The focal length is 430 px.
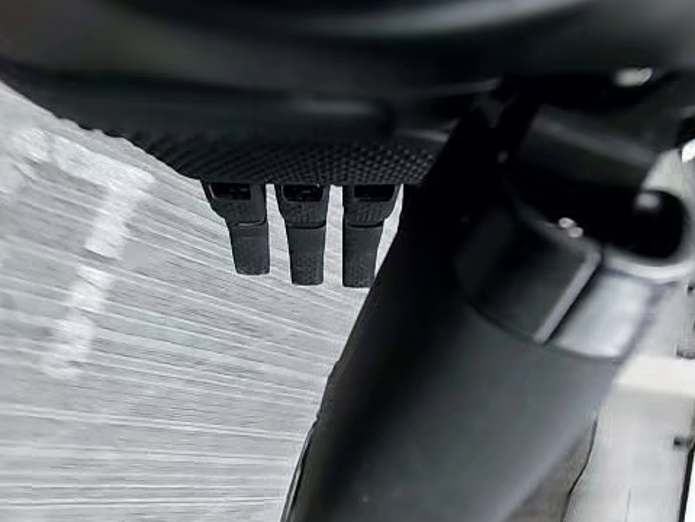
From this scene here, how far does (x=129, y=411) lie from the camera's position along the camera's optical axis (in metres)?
0.58

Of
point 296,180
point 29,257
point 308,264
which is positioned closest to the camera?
point 296,180

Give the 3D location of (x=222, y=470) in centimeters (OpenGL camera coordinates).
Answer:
(-20.5, -34.5, -67.0)

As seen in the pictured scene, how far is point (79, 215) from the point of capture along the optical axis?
55.7 centimetres

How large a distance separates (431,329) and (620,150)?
26 millimetres

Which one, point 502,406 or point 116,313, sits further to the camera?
point 116,313

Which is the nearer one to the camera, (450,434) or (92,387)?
(450,434)

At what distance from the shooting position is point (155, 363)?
611 mm

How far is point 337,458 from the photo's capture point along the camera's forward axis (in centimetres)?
5.7

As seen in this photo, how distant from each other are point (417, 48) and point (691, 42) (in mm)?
26

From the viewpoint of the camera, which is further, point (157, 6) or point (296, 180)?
point (296, 180)

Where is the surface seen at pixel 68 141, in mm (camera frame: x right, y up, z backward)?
(-352, 150, -553)

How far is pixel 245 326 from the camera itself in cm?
71.4

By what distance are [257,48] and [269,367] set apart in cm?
73.8

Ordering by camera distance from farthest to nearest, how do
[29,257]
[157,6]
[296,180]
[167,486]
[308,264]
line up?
[167,486] > [29,257] > [308,264] > [296,180] > [157,6]

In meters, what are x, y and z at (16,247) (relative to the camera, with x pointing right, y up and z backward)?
(-0.397, 0.017, -0.509)

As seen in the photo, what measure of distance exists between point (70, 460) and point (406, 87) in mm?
667

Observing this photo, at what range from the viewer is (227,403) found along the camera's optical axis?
0.68 metres

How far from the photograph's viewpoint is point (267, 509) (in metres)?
0.72

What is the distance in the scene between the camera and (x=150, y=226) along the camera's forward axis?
61.7 cm

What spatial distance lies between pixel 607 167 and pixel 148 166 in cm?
66.4

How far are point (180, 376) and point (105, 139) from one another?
34.6cm

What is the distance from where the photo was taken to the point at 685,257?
44mm
